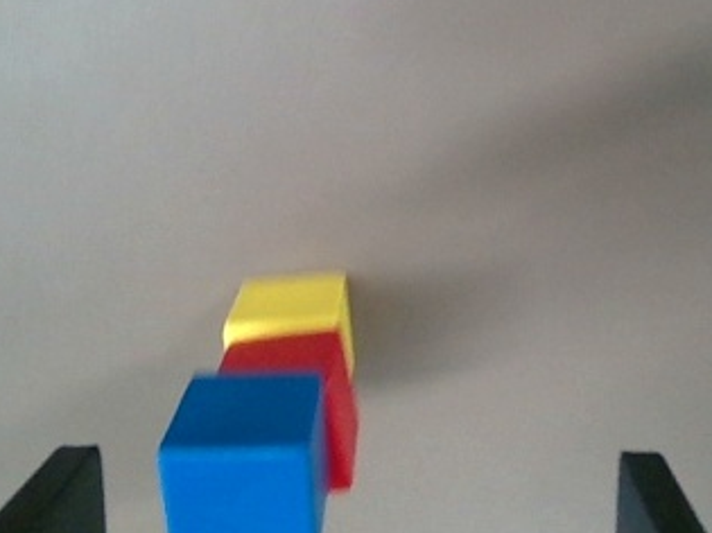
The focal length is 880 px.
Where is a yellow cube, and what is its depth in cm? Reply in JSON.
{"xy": [299, 301], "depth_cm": 39.1}
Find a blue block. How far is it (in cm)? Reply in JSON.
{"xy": [245, 446], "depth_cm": 28.2}
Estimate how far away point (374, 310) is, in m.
0.425
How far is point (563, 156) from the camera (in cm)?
40.4
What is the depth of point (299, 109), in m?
0.395
